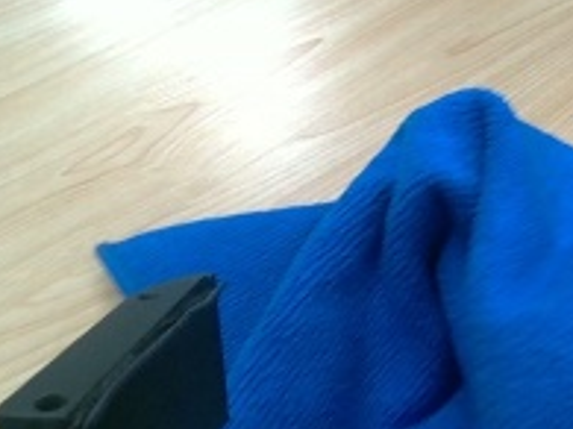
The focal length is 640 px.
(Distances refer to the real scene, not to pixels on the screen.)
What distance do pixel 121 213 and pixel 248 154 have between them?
0.173 ft

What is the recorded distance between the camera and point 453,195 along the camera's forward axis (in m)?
0.166

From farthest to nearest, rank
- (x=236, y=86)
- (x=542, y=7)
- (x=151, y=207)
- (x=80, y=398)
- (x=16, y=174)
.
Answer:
(x=542, y=7) → (x=236, y=86) → (x=16, y=174) → (x=151, y=207) → (x=80, y=398)

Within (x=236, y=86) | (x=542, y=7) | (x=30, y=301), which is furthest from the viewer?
(x=542, y=7)

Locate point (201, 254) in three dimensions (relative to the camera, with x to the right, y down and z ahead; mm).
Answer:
(-27, 14, 225)

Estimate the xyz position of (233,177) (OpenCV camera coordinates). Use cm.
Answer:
(-1.9, -1.4, 25.8)

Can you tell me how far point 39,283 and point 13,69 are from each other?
0.135m

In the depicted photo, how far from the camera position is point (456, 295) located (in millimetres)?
163

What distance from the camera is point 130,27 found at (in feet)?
1.122

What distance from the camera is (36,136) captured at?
0.948 ft

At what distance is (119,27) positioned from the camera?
0.343 meters

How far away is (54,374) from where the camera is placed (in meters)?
0.075

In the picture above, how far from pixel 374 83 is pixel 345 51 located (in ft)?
0.096

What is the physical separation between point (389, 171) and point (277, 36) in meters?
0.170

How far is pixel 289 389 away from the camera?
167 millimetres

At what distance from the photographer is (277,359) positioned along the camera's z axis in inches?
6.66

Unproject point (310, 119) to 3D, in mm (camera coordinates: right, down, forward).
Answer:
(11, -40, 279)

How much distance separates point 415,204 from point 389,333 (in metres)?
0.037

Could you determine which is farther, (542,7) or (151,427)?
(542,7)

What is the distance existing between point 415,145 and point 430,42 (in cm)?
15.4

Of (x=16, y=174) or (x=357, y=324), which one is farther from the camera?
(x=16, y=174)

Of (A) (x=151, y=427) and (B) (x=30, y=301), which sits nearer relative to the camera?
(A) (x=151, y=427)

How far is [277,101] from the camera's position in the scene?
0.950ft
